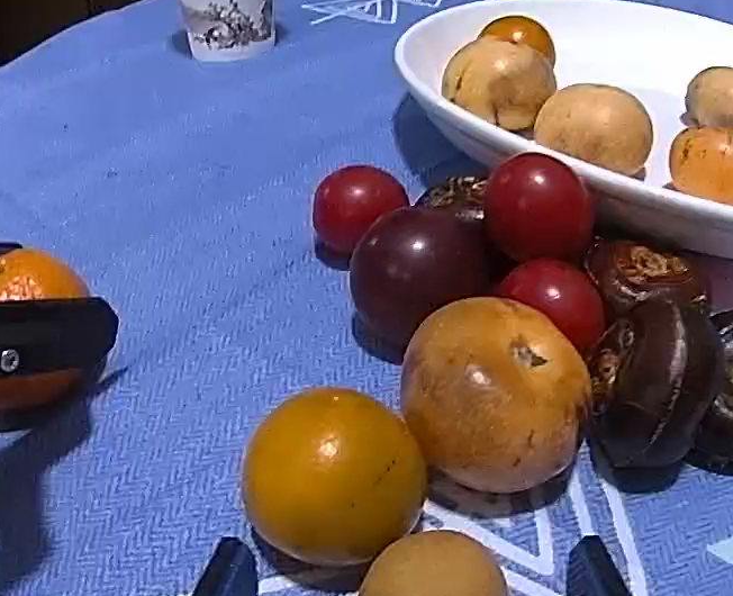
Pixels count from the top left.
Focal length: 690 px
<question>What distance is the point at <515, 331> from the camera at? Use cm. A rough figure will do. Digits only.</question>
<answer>15</answer>
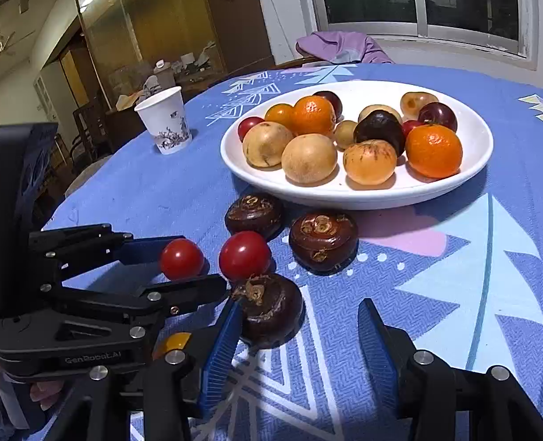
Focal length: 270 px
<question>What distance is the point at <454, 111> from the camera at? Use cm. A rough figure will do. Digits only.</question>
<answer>23</answer>
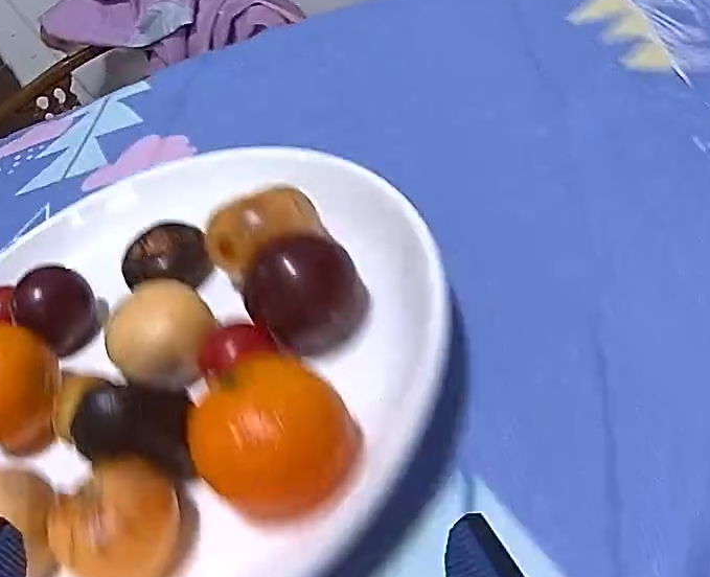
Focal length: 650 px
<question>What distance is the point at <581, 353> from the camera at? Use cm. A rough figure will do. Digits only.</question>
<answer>21</answer>
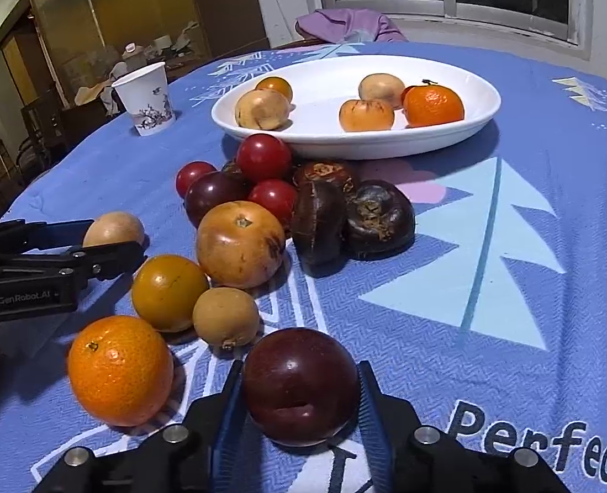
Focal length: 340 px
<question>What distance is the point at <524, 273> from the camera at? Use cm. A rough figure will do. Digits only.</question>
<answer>15</answer>
